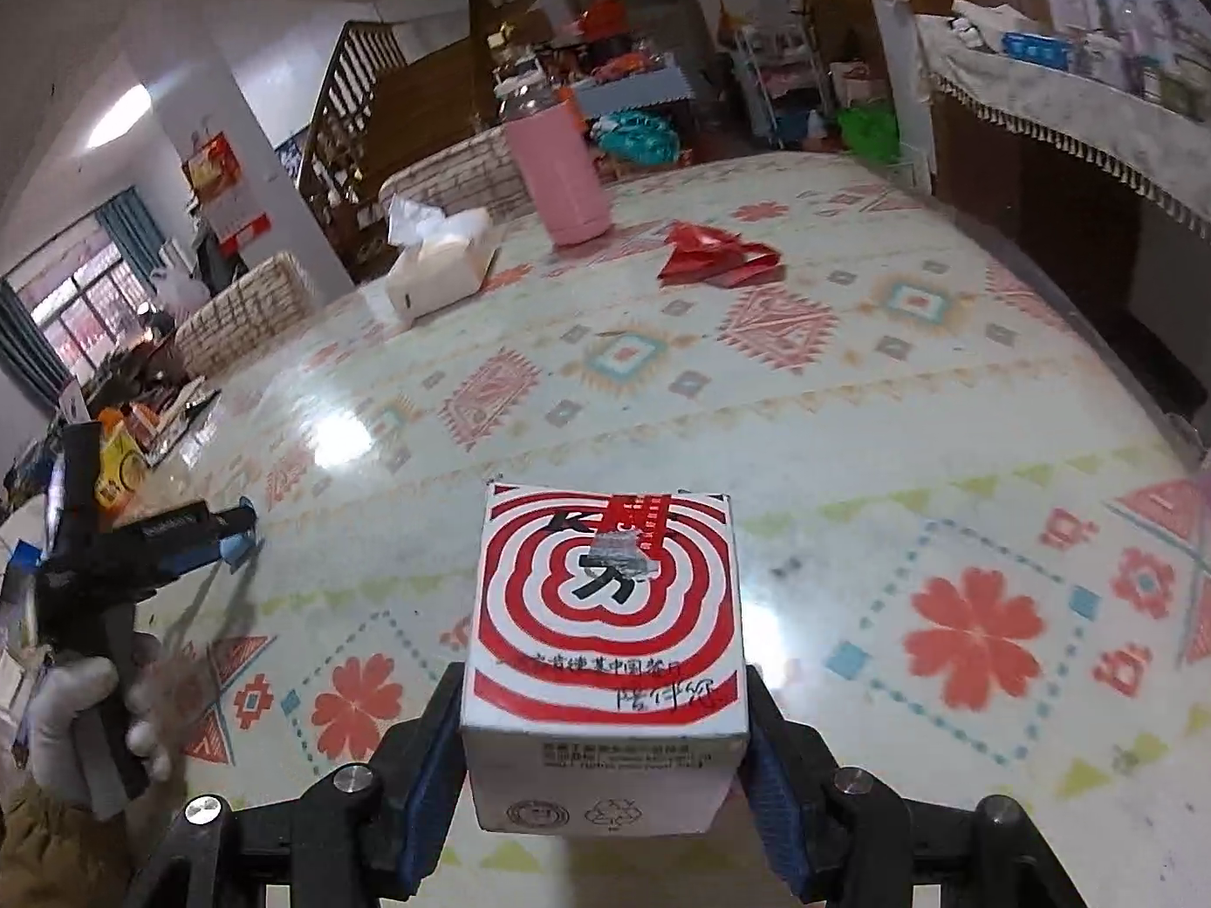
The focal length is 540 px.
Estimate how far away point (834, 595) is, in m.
0.175
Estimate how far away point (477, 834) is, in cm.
16.2
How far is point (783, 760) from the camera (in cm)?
8.2
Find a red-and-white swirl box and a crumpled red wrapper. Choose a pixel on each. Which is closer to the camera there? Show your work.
Red-and-white swirl box: at (606, 623), depth ≈ 10.0 cm
Crumpled red wrapper: at (718, 256), depth ≈ 33.5 cm
Compare the depths: 10.0 < 33.5
Closer to the camera: red-and-white swirl box
